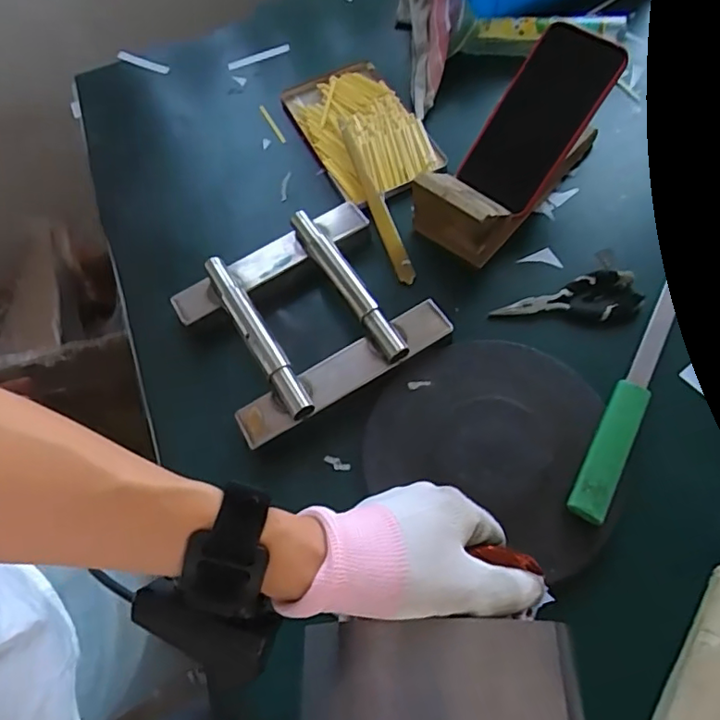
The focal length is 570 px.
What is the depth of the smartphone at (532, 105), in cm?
52.4
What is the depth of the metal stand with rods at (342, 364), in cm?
50.8
